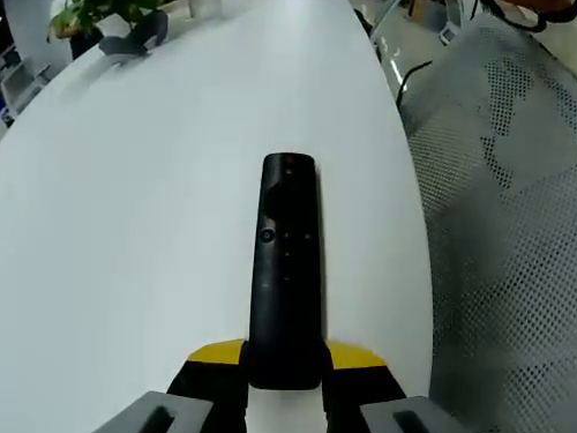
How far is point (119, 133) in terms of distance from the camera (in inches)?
8.76

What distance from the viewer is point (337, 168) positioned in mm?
185

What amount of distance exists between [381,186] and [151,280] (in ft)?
0.585

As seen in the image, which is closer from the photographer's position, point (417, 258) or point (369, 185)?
point (417, 258)

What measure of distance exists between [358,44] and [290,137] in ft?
0.934

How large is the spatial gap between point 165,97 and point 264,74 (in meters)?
0.128

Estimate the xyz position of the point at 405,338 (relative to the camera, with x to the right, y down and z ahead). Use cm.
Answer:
(7.0, 7.3, 12.2)

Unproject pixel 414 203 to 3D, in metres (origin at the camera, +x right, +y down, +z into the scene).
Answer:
(0.095, -0.010, 0.168)

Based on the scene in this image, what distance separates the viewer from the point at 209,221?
164 mm

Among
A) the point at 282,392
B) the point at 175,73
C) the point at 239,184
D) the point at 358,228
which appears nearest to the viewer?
the point at 282,392

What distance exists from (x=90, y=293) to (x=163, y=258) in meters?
0.074

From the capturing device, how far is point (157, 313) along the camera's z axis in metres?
0.131

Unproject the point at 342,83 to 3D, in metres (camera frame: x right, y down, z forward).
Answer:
(0.063, -0.155, 0.251)

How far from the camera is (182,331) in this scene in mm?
126

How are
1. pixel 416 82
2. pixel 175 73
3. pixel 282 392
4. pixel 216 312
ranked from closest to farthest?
pixel 282 392
pixel 216 312
pixel 416 82
pixel 175 73

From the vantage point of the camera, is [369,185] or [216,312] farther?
[369,185]

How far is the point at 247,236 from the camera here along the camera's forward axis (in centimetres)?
15.8

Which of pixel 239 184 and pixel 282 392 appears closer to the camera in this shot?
pixel 282 392

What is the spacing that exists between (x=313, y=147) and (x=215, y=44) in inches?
12.67

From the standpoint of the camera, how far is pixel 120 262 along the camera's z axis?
148mm

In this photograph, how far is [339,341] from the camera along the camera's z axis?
0.124 metres

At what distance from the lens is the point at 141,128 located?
223 mm

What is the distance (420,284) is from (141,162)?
0.250 meters
